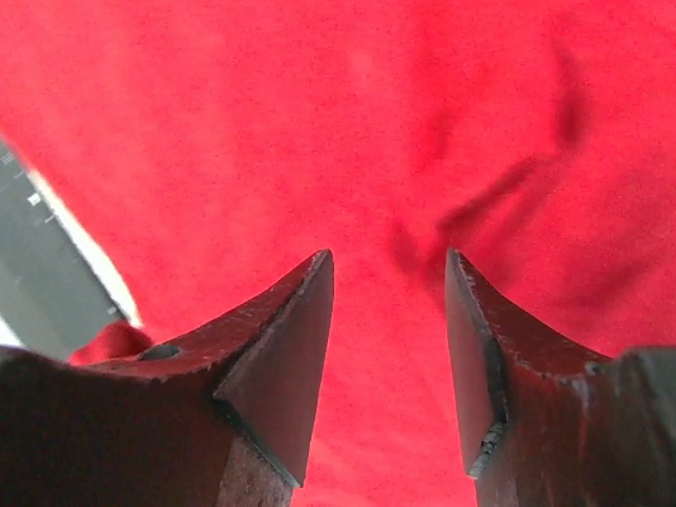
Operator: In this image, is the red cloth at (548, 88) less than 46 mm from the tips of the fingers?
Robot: No.
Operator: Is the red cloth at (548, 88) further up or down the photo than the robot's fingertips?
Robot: Up.
